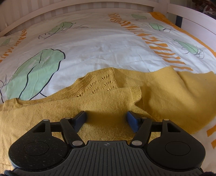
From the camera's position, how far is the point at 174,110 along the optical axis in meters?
0.127

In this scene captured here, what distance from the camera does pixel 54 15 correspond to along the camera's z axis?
640 millimetres

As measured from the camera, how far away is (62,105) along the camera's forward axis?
142 millimetres

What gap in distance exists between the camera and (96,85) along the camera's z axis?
0.534 feet

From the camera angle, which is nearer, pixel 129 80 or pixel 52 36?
pixel 129 80

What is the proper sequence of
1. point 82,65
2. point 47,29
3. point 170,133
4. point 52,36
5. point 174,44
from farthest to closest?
1. point 47,29
2. point 52,36
3. point 174,44
4. point 82,65
5. point 170,133

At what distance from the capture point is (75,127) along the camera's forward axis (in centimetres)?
9.8

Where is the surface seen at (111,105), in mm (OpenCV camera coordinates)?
(7, 21, 136)

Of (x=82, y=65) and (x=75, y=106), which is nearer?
(x=75, y=106)

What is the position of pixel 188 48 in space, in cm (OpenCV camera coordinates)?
(35.3, -17.9, 30.0)

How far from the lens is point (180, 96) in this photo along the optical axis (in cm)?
13.7

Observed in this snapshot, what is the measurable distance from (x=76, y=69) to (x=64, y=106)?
0.089 metres

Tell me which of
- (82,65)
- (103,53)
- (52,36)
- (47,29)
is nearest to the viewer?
(82,65)

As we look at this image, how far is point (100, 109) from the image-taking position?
0.436 ft

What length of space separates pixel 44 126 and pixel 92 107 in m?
0.070

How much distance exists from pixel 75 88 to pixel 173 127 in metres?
0.150

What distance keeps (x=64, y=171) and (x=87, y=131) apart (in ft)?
0.265

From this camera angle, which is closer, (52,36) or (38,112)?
(38,112)

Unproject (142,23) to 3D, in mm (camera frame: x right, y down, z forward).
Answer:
(219, -411, 494)

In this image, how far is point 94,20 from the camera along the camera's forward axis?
56.4cm

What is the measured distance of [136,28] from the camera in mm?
434

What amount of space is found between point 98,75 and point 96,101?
0.055 metres

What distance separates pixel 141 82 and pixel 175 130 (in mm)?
111
